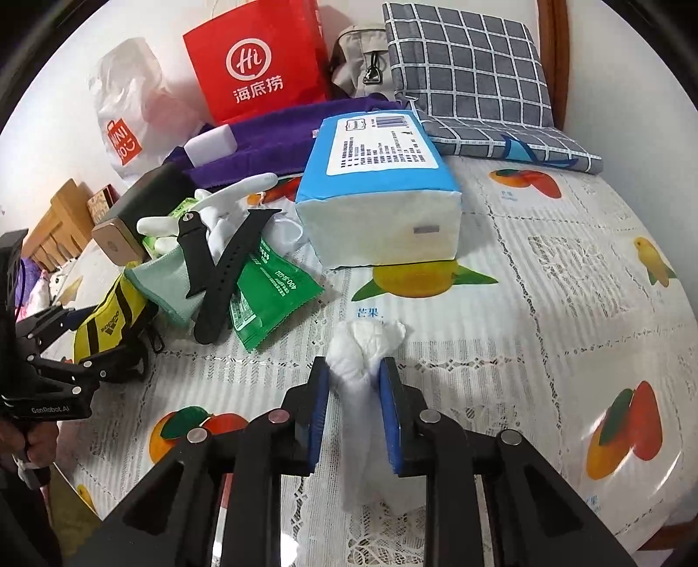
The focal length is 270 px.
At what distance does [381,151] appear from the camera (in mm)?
152

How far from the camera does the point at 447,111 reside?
310 mm

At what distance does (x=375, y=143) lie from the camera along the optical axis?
161mm

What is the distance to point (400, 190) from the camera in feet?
0.412

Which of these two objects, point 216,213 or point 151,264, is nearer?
point 151,264

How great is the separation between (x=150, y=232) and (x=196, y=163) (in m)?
0.249

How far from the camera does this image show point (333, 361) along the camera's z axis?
4.62 inches

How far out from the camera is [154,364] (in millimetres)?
148

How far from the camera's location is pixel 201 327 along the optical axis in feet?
0.482

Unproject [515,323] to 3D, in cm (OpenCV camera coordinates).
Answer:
(9.1, 1.5, 13.1)

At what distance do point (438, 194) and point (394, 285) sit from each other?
0.060 metres

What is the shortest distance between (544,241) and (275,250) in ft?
0.676

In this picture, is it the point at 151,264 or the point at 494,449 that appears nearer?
the point at 494,449

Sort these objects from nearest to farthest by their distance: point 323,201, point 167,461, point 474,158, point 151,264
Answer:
1. point 167,461
2. point 323,201
3. point 151,264
4. point 474,158

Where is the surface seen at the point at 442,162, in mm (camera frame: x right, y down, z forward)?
(52, -80, 140)

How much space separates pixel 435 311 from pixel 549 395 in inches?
3.15

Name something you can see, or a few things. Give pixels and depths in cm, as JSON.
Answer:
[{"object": "white tissue wad", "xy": [362, 349], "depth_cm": 12.2}]

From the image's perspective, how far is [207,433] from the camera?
6.3 cm
